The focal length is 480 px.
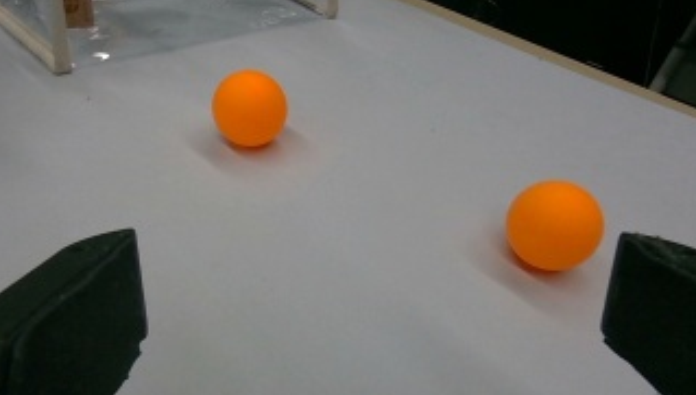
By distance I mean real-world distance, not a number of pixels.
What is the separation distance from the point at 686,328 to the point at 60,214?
22.3 cm

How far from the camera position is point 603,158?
1.024ft

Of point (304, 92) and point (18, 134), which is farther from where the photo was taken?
point (304, 92)

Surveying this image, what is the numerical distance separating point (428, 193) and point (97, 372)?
20.8 cm

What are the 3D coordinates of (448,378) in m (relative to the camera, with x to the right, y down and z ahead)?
(0.036, 0.066, 0.170)

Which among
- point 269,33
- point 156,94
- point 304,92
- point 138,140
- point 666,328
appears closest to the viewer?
point 666,328

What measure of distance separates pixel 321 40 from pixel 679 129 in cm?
28.5

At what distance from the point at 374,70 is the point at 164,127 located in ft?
0.555

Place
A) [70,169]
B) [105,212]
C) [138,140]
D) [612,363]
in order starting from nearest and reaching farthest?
[612,363]
[105,212]
[70,169]
[138,140]

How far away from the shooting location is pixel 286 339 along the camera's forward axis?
0.173 m

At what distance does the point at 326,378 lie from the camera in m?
0.163

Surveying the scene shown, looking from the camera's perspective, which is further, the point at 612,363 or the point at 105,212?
the point at 105,212

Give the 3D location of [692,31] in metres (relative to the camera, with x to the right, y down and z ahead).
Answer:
(0.953, -0.458, 1.353)

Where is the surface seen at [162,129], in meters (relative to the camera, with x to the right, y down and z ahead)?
(-0.105, -0.038, 0.267)

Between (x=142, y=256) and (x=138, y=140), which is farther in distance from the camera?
(x=138, y=140)

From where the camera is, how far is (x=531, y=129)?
32.9cm

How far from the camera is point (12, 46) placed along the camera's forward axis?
0.318 m

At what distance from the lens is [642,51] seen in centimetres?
159.5

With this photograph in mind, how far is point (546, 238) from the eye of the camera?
7.91 inches

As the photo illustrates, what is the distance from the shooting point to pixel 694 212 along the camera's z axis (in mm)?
278

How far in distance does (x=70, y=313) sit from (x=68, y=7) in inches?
11.53

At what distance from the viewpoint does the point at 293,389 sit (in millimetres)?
159

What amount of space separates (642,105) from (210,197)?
1.145ft
